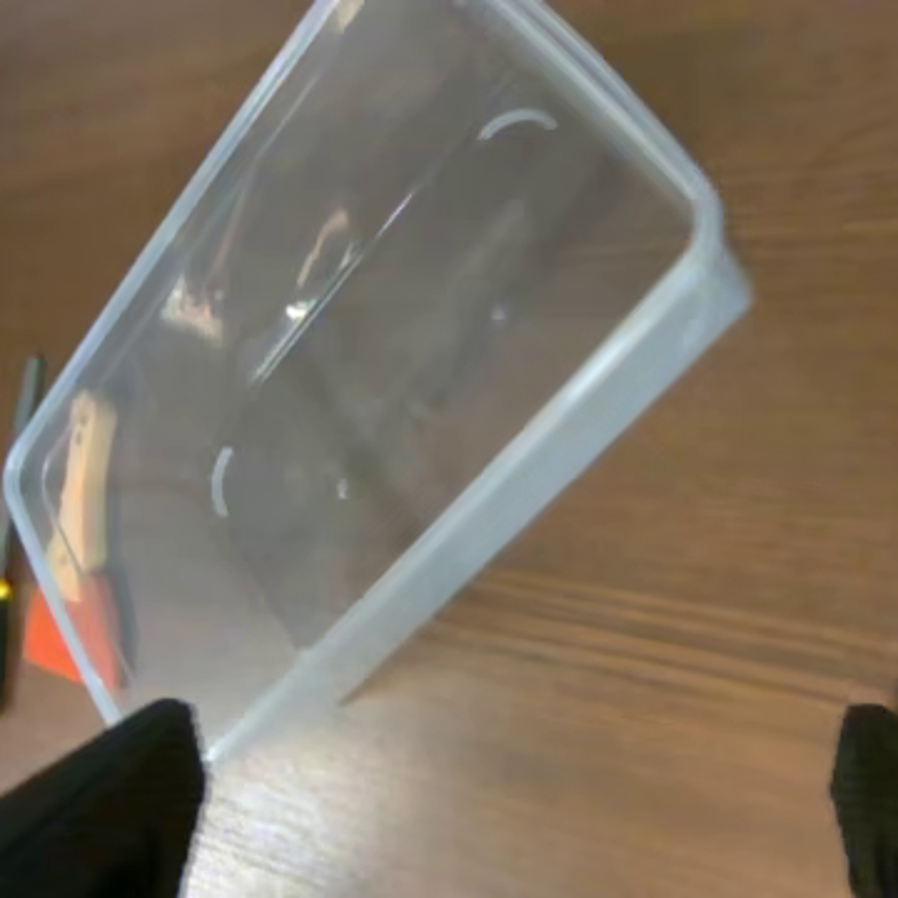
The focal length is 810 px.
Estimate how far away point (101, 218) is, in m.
0.523
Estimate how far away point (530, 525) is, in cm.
36.0
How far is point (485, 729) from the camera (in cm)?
36.5
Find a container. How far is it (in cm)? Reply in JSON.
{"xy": [432, 283], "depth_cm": 39.1}
